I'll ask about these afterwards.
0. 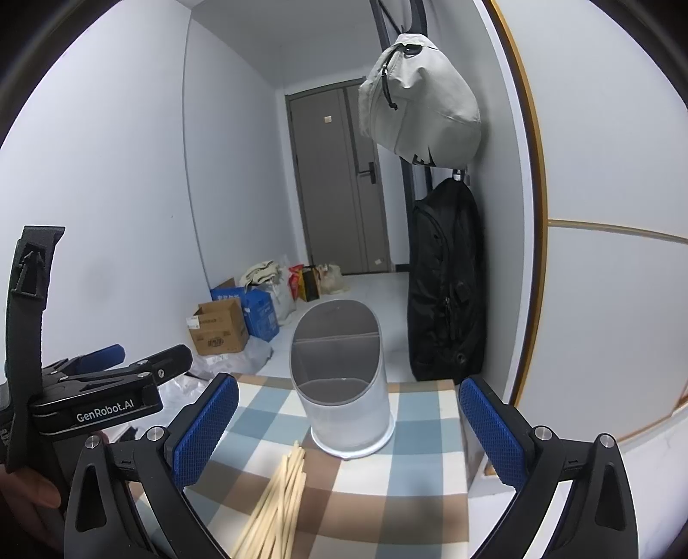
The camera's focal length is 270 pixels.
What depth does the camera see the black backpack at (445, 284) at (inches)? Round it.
Roughly 18 inches
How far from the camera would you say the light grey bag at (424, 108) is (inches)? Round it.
Roughly 13 inches
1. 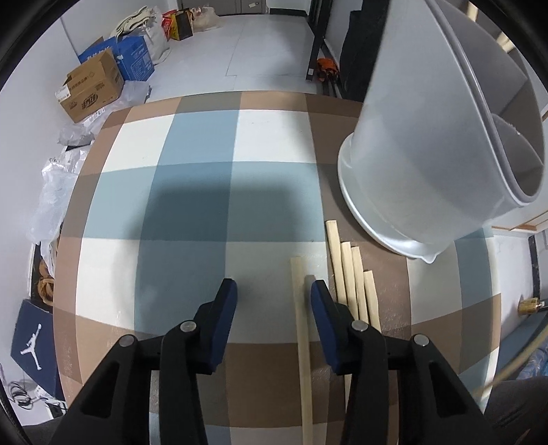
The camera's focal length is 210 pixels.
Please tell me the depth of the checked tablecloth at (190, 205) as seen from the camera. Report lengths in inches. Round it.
Roughly 5 inches
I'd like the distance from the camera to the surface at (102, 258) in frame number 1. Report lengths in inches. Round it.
Roughly 5 inches
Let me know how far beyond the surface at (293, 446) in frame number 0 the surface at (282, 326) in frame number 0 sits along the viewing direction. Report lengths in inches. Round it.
Roughly 53 inches
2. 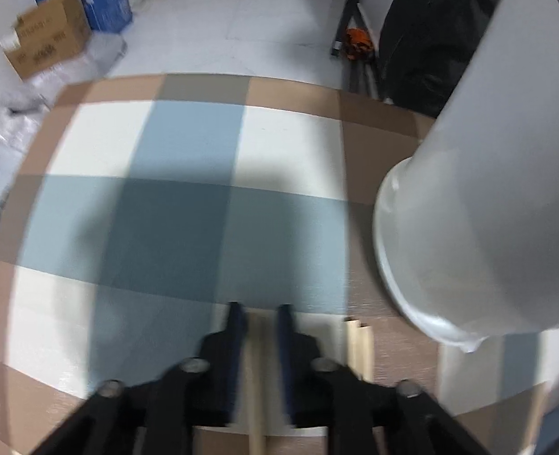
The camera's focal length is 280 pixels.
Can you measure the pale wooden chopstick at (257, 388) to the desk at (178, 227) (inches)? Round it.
Roughly 4 inches
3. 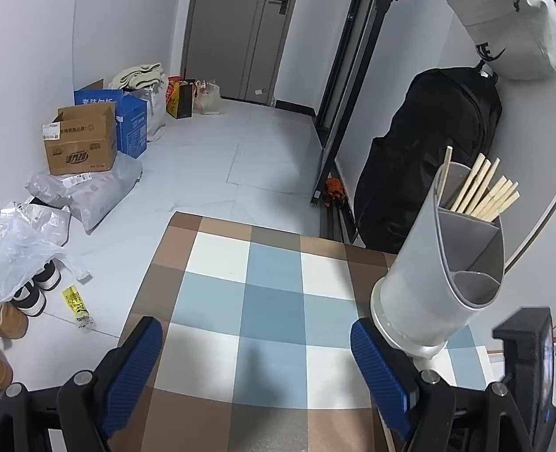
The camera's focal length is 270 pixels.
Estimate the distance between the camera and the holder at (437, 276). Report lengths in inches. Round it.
Roughly 7 inches
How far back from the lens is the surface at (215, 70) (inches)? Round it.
Roughly 80 inches
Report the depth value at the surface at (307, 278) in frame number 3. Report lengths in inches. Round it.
Roughly 12 inches
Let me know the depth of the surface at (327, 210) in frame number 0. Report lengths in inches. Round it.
Roughly 97 inches
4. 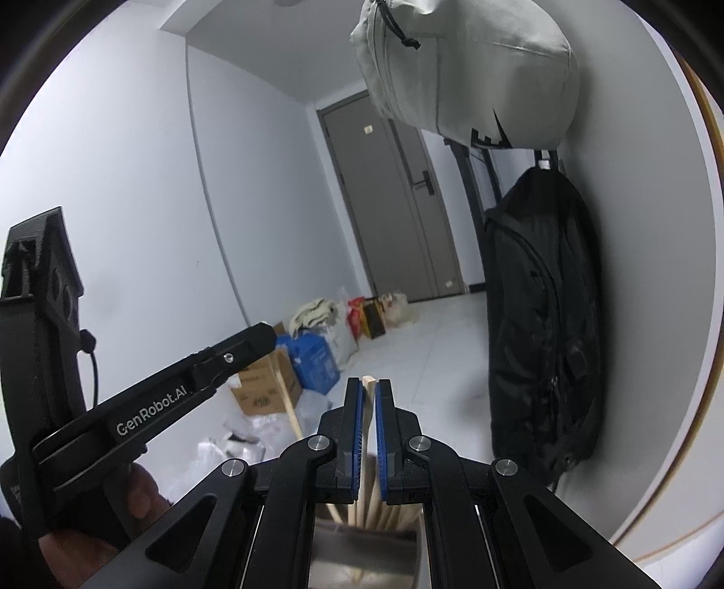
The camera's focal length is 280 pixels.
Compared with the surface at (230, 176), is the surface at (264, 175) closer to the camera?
No
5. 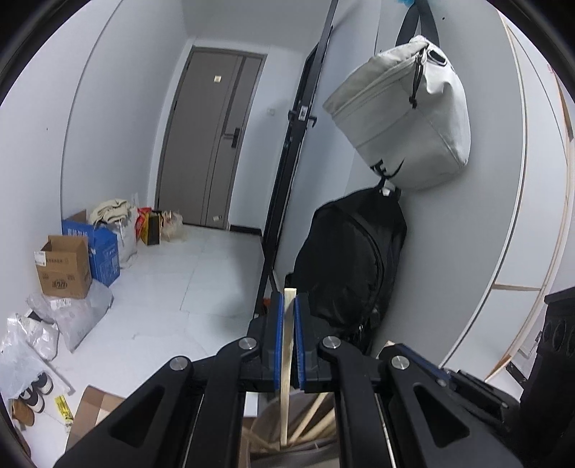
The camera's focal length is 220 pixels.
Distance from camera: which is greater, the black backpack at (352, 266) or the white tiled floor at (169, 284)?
The white tiled floor
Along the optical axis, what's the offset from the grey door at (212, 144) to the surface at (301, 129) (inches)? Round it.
Roughly -48 inches
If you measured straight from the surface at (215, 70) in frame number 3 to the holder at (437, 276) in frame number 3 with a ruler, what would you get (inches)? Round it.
Roughly 94 inches
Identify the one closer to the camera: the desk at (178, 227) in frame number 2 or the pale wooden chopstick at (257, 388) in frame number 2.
The pale wooden chopstick
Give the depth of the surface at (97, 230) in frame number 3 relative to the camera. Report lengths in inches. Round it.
Roughly 30 inches
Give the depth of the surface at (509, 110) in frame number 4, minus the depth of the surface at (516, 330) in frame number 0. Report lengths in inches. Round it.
-6 inches
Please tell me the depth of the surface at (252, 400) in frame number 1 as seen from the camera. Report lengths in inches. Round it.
Roughly 4 inches
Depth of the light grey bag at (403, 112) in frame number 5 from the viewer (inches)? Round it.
Roughly 9 inches
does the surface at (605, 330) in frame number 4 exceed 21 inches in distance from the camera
No
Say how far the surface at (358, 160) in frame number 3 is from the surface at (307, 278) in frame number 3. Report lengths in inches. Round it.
Roughly 38 inches
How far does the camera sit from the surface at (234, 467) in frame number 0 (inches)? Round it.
Roughly 11 inches
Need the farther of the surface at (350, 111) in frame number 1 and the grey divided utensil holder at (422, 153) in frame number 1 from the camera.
The surface at (350, 111) in frame number 1
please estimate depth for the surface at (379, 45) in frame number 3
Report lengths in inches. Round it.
Roughly 38 inches
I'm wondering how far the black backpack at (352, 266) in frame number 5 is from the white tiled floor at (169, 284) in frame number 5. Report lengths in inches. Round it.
Roughly 45 inches
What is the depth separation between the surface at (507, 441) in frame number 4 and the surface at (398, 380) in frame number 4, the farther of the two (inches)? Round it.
Roughly 40 inches
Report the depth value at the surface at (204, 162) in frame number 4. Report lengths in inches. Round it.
Roughly 43 inches
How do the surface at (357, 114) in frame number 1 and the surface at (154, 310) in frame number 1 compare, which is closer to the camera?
The surface at (154, 310) in frame number 1
